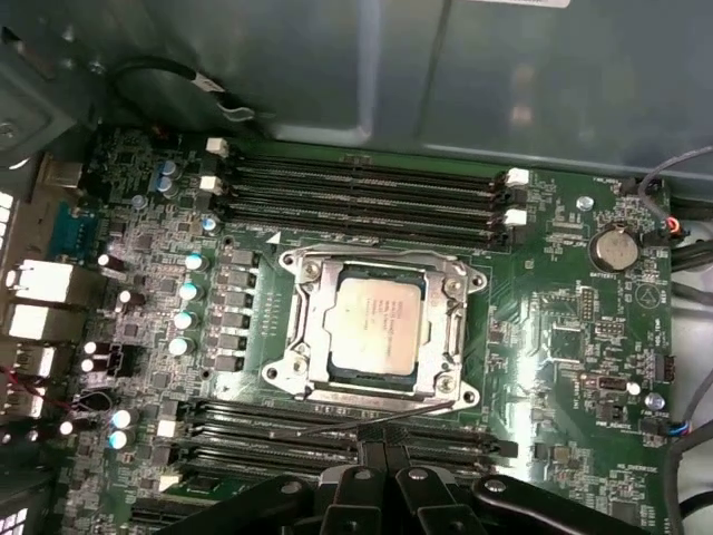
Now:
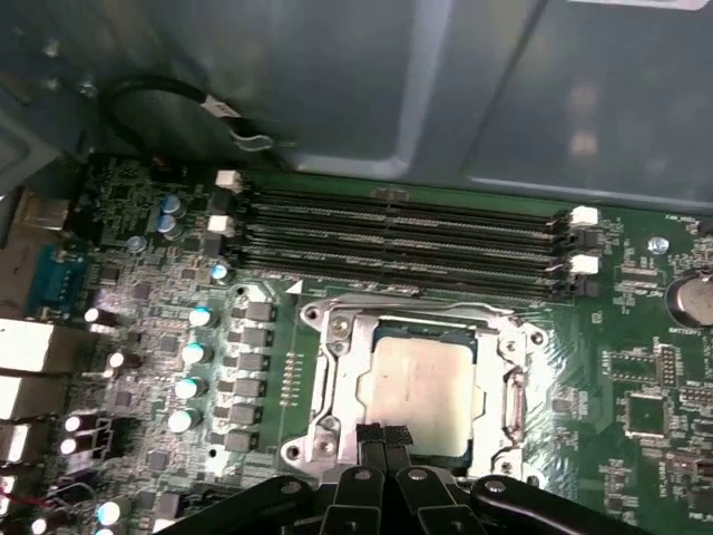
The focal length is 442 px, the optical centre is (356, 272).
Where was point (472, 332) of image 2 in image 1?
[422, 275]
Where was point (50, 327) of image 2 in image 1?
[70, 266]
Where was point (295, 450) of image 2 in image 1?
[274, 371]
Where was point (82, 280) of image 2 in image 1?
[94, 232]
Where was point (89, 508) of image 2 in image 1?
[106, 417]
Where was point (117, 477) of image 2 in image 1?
[127, 393]
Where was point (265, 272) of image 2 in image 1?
[249, 225]
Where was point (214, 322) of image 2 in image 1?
[206, 267]
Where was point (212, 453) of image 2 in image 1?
[205, 374]
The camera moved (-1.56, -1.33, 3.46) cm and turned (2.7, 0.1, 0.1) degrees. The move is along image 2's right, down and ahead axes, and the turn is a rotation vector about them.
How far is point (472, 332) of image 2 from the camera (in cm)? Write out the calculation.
In image 1: (422, 275)
Lens distortion: small
With the camera's turn undone = (422, 275) rotated by (-2.7, -0.1, -0.1) degrees = (421, 296)
Parallax in x = 421 − 472 = -51 px
Pixels from centre = 421 − 356 = 65 px
Depth = (focal length × move right − pixels from centre × move ahead) / parallax = (442 × (-1.56) − 65 × 3.46) / (-51) = (-689.52 − 224.9) / (-51) = -914.42 / (-51) = 17.9 cm
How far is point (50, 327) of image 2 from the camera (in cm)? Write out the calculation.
In image 1: (70, 266)
Lens distortion: small
With the camera's turn undone = (70, 266) rotated by (-2.7, -0.1, -0.1) degrees = (69, 287)
Parallax in y = 287 − 327 = -40 px
Pixels from centre = 287 − 272 = 15 px
Depth = (focal length × move down − pixels from centre × move ahead) / parallax = (442 × (-1.33) − 15 × 3.46) / (-40) = (-587.86 − 51.9) / (-40) = -639.76 / (-40) = 16.0 cm
